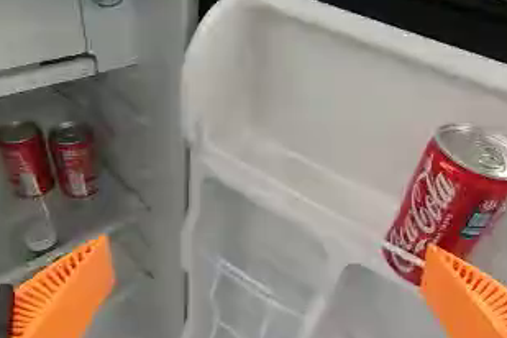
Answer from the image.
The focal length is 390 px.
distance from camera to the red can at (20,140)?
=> The red can at (20,140) sits about 52.1 centimeters away.
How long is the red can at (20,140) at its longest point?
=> 11.1 centimeters or so.
